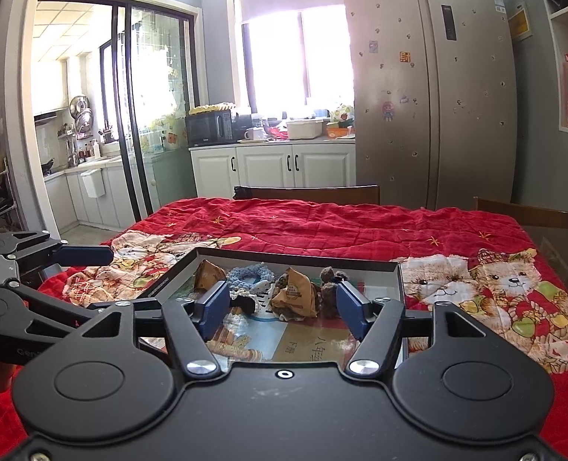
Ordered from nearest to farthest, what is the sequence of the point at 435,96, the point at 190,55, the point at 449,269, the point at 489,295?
the point at 489,295 → the point at 449,269 → the point at 435,96 → the point at 190,55

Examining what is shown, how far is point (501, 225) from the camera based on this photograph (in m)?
0.47

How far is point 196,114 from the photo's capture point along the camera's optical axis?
204.4 centimetres

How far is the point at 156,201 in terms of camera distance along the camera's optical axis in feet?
6.85

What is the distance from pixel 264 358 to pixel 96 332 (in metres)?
0.23

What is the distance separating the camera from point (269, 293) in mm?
355

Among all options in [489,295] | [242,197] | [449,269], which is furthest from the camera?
[242,197]

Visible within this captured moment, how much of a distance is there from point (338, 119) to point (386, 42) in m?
0.80

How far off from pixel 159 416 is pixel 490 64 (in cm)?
162.2

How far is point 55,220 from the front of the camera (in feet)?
8.80

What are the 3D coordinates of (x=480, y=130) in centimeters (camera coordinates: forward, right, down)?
(107.8, 99.5, -49.4)

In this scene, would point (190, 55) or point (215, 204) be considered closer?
point (215, 204)

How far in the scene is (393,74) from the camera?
113.5 cm

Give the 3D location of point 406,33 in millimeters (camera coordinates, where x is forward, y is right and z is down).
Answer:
(1014, 607, -966)

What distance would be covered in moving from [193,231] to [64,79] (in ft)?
13.42

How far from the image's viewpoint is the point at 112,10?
120.0 centimetres

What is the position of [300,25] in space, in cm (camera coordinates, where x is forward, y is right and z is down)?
(187.0, 13.9, -171.6)

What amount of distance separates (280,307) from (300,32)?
7.751 feet

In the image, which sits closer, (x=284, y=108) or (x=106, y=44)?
(x=284, y=108)

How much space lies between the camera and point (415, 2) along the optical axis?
0.91m

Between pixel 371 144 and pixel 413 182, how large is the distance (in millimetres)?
297

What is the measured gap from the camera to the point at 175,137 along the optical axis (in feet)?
7.05

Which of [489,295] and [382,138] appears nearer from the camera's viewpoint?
[489,295]
